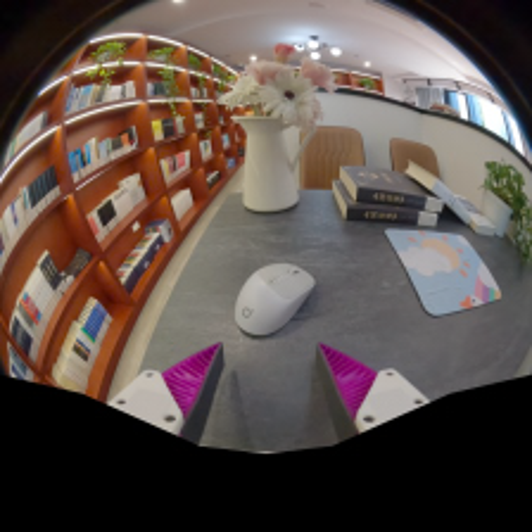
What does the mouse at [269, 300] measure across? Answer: roughly 6.2 centimetres
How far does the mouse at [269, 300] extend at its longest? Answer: roughly 9.3 centimetres
